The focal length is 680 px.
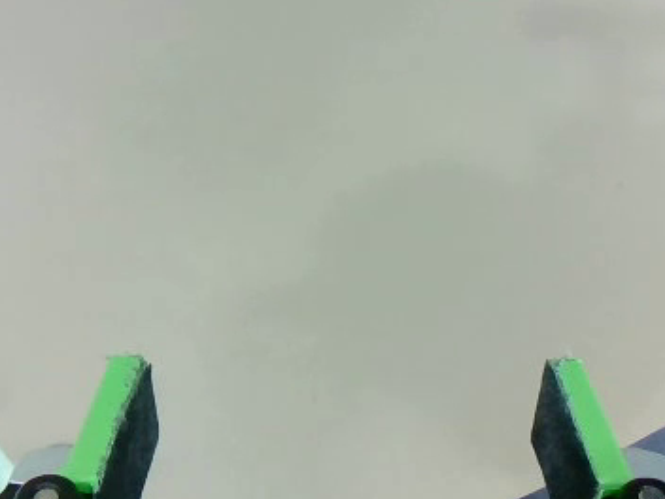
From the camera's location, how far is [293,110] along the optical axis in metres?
0.315

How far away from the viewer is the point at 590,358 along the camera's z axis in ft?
1.282

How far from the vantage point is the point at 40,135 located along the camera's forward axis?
0.303 meters

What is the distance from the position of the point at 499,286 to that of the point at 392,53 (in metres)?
0.139

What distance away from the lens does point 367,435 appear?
39.0 cm

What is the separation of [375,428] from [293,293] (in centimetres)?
10.0

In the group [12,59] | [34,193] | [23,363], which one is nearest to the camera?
[12,59]

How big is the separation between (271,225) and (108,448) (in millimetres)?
236

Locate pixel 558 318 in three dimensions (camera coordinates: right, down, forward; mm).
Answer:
(129, 41, 377)

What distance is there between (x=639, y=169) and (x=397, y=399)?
18.8cm

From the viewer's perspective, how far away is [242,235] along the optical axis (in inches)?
13.19

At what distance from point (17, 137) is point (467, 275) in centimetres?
24.0

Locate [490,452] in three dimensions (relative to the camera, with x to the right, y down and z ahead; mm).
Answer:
(98, 128, 408)

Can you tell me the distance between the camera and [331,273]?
13.71 inches

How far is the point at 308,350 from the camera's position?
0.363 m

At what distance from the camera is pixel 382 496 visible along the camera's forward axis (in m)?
0.410

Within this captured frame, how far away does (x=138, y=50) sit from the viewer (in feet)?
0.969

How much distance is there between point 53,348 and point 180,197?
11.2 centimetres

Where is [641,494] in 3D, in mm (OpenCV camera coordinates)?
(46, 37, 91)

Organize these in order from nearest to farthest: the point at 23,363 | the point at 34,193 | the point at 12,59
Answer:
the point at 12,59 < the point at 34,193 < the point at 23,363

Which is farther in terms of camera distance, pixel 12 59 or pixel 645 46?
pixel 645 46

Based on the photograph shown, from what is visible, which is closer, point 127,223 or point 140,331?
point 127,223

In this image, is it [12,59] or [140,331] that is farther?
[140,331]
